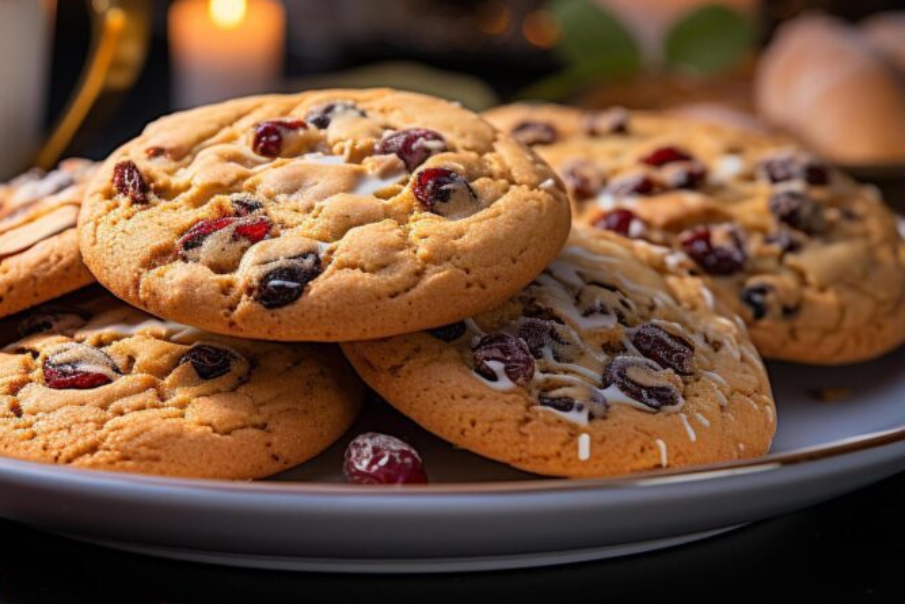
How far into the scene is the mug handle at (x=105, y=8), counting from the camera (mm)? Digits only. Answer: 550
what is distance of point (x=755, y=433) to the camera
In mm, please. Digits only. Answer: 424
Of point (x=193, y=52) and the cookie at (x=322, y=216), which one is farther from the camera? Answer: point (x=193, y=52)
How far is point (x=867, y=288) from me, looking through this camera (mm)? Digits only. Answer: 475
